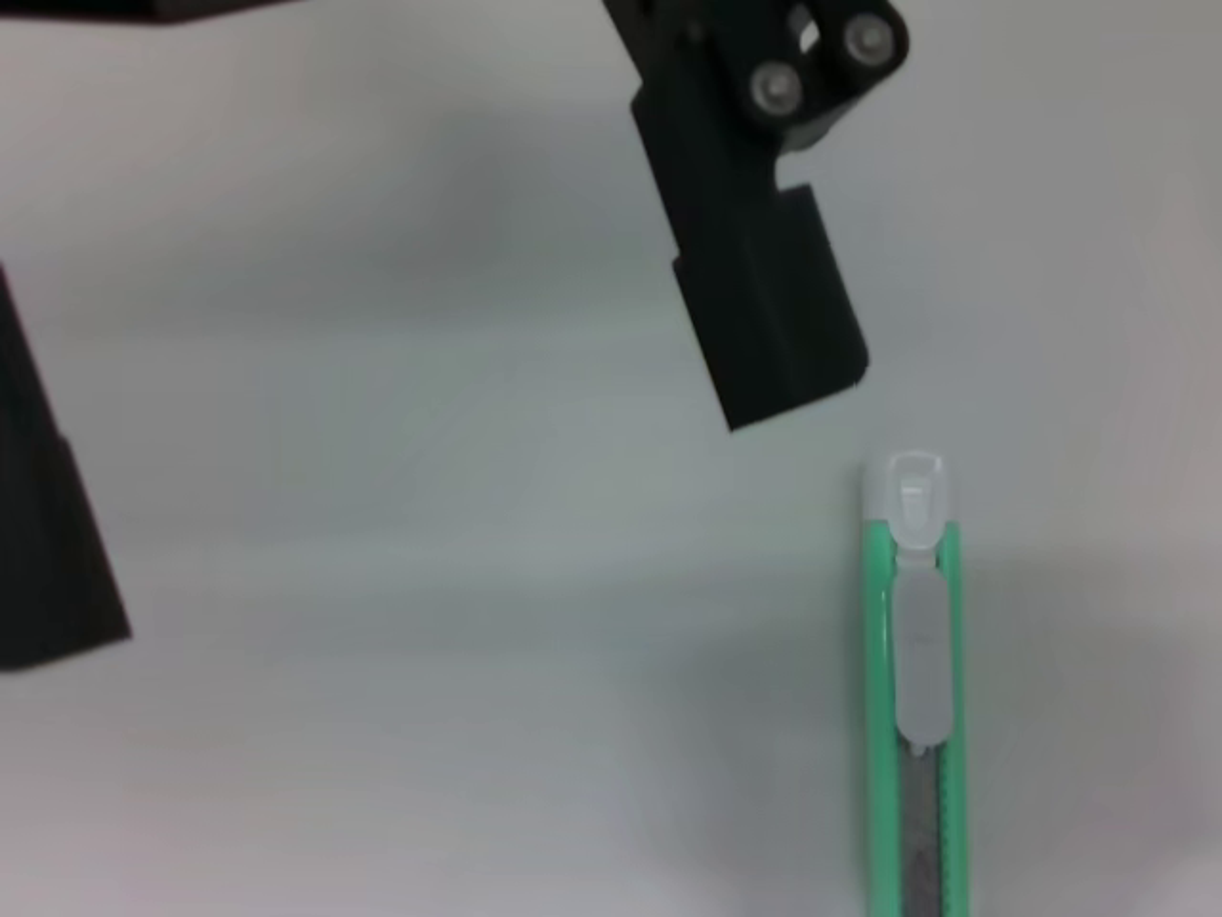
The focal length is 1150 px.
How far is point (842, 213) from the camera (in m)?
0.216
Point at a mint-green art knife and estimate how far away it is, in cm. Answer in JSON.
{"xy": [909, 553], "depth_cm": 19.6}
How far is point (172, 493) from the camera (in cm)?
20.4
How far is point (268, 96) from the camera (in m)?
0.220
